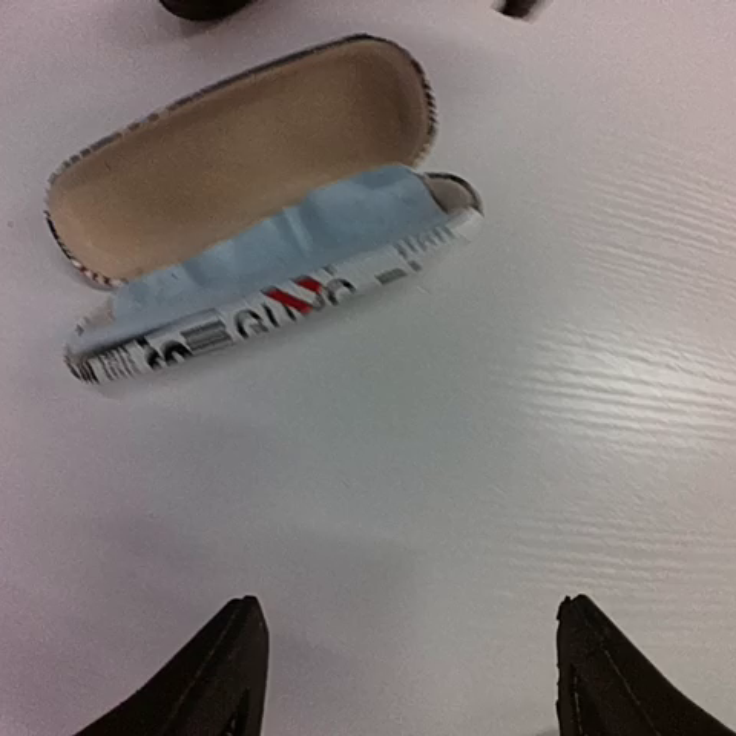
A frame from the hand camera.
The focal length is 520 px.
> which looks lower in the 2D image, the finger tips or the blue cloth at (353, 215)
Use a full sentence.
The finger tips are lower in the 2D image.
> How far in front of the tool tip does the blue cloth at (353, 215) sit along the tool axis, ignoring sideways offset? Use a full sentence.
Only counting the approach direction, the blue cloth at (353, 215) is forward of the fingertip plane by 13.5 centimeters.
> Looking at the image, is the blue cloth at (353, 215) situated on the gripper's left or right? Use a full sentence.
Aligning the TCP with the blue cloth at (353, 215) requires a shift to the left.
